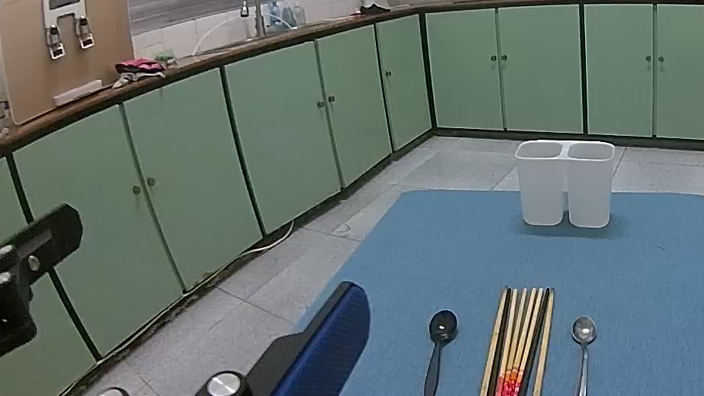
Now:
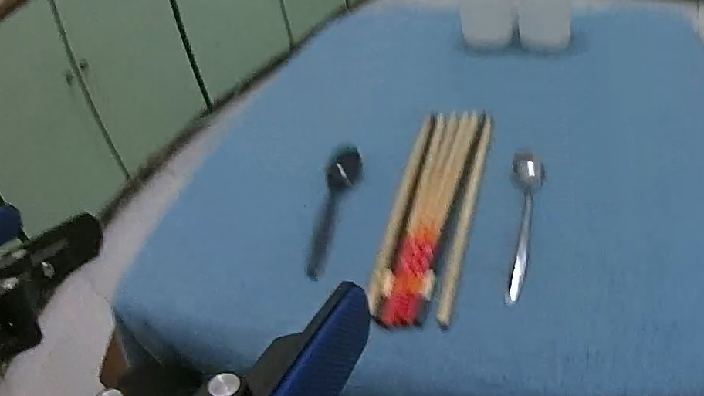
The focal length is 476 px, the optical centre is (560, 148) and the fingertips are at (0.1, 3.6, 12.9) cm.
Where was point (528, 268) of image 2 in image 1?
out of view
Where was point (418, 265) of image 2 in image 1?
out of view
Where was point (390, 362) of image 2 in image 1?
out of view
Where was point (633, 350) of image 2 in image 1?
out of view
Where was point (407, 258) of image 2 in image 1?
[501, 393]
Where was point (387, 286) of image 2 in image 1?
out of view
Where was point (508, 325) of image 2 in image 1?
out of view
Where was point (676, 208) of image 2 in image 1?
[691, 355]
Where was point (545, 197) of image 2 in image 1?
[597, 349]
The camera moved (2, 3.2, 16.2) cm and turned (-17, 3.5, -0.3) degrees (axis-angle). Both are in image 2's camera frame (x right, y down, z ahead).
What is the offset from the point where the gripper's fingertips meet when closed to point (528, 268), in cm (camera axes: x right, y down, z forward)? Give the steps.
Same point in image 1: out of view, so can't triangulate
Estimated depth ≈ 32.8 cm
Right of the camera ≈ -2.2 cm
Down from the camera ≈ 8.5 cm
Offset = (right, down, depth) − fingertips = (-2.2, 8.5, 32.8) − (0.1, 3.6, 12.9) = (-2.3, 4.9, 19.9) cm
Between the fingers? no
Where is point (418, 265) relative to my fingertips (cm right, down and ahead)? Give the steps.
Same point in image 1: out of view, so can't triangulate
Estimated depth ≈ 31.2 cm
Right of the camera ≈ -9.9 cm
Down from the camera ≈ 8.1 cm
Offset = (right, down, depth) − fingertips = (-9.9, 8.1, 31.2) − (0.1, 3.6, 12.9) = (-10.0, 4.5, 18.3) cm
Between the fingers? no
